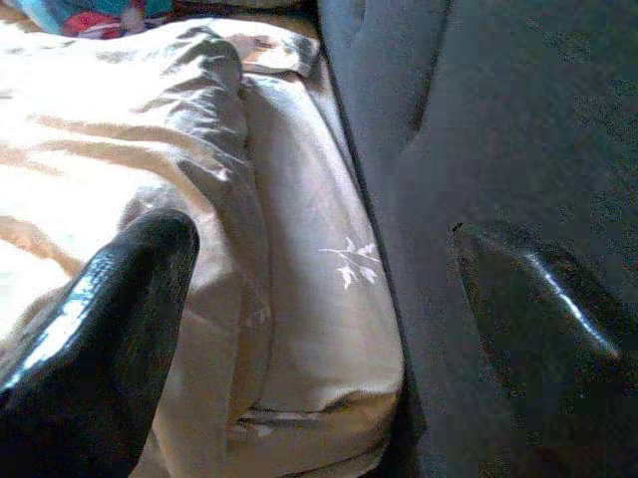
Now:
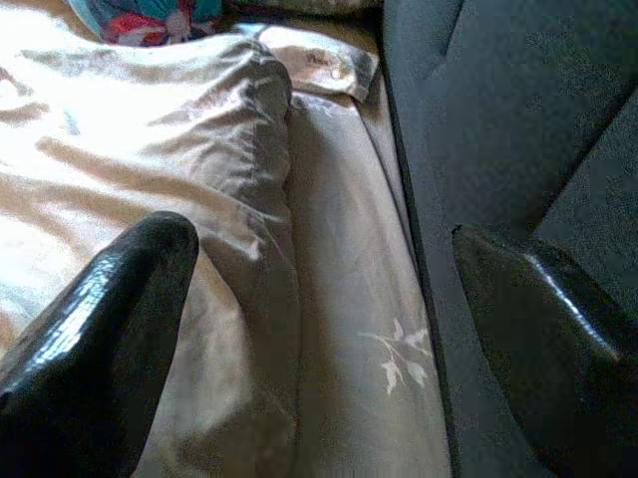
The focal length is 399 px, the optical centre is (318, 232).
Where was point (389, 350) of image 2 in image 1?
[344, 259]
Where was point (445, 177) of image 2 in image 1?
[373, 114]
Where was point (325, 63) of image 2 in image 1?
[270, 46]
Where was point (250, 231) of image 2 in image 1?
[218, 162]
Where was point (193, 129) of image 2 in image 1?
[160, 94]
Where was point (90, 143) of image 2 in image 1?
[71, 111]
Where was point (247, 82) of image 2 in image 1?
[203, 57]
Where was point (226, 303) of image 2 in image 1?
[204, 209]
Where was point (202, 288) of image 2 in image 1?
[183, 199]
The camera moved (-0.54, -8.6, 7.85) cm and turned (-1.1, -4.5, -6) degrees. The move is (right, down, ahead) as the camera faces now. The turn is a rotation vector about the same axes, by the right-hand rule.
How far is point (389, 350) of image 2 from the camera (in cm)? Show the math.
In image 1: (344, 259)
Lens distortion: small
Corrected for the turn = (344, 259) rotated by (1.1, 4.5, 6) degrees = (373, 256)
Parallax in y = 256 - 350 = -94 px
Pixels from centre = 256 - 232 = 24 px
Depth = (focal length × move down - pixels from centre × move ahead) / parallax = (399 × (-8.6) - 24 × 7.85) / (-94) = (-3431.4 - 188.4) / (-94) = -3619.8 / (-94) = 38.5 cm
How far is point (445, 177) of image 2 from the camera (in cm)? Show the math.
In image 1: (373, 114)
Lens distortion: small
Corrected for the turn = (373, 114) rotated by (1.1, 4.5, 6) degrees = (418, 112)
Parallax in y = 112 - 177 = -65 px
Pixels from centre = 112 - 232 = -120 px
Depth = (focal length × move down - pixels from centre × move ahead) / parallax = (399 × (-8.6) - (-120) × 7.85) / (-65) = (-3431.4 - (-942)) / (-65) = -2489.4 / (-65) = 38.3 cm
